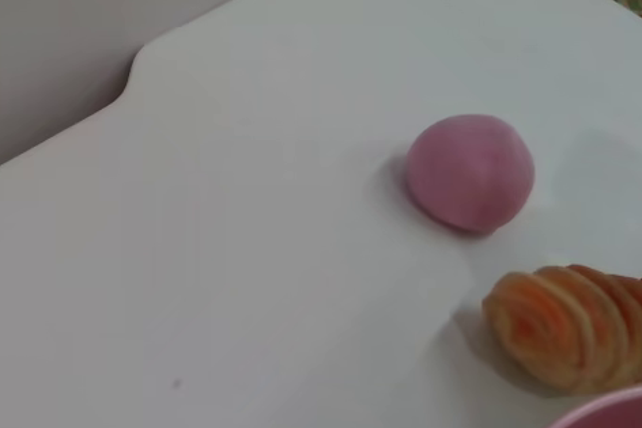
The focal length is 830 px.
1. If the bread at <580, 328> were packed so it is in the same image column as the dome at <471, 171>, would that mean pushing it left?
Yes.
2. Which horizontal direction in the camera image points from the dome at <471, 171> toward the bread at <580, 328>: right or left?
Right.
